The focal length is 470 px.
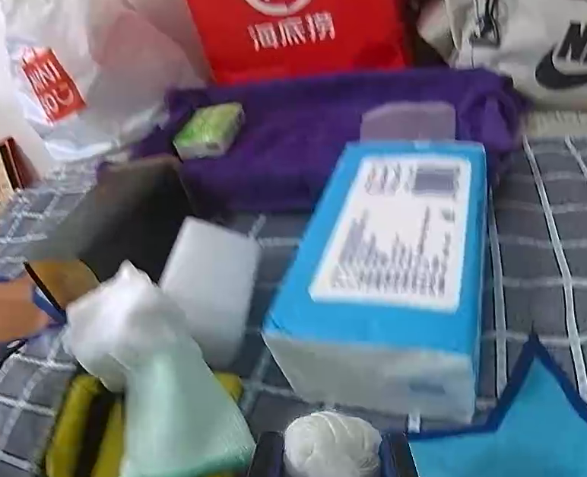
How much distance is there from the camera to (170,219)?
34.6cm

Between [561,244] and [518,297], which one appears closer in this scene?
[518,297]

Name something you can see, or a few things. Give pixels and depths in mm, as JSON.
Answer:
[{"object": "blue star", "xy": [544, 472], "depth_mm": 158}, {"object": "tissue pack", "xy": [392, 275], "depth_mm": 199}]

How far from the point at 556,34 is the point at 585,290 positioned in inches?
11.12

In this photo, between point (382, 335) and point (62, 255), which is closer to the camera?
point (382, 335)

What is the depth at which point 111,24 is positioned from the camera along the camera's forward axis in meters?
0.466

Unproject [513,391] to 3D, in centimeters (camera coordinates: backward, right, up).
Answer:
(-19.6, 10.5, -7.0)

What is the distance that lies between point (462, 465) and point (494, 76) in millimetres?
361

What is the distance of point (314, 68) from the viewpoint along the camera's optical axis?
0.500 metres

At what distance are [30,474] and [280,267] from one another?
0.688 feet

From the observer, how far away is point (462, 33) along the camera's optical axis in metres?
0.436

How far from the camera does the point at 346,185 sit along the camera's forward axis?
26.2cm

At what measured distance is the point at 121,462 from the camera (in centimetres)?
19.8

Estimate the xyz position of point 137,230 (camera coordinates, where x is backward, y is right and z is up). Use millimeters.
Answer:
(-315, -108, 8)

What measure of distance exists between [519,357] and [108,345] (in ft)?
0.651

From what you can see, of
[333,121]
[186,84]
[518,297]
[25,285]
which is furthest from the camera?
[186,84]

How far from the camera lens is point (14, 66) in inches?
19.88

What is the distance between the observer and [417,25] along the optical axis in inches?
18.53
